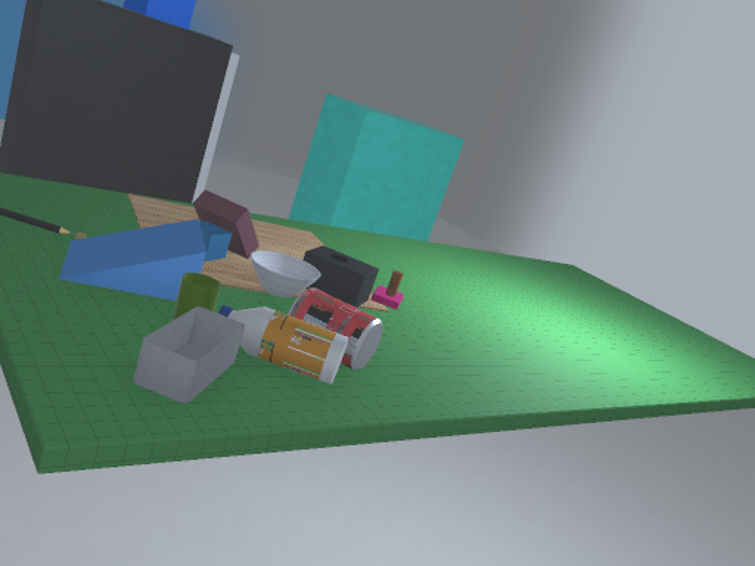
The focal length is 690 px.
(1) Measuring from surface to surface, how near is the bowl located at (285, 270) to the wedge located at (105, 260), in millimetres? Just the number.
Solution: 85
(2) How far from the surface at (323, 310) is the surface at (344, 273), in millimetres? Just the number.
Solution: 231
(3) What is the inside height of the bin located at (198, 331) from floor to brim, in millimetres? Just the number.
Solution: 46
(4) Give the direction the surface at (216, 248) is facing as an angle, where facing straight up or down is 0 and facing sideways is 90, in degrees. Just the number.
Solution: 89
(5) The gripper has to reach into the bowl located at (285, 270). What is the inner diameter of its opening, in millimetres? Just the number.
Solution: 108
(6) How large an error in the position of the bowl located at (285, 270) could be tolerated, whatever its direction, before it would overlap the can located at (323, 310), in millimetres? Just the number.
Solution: 78
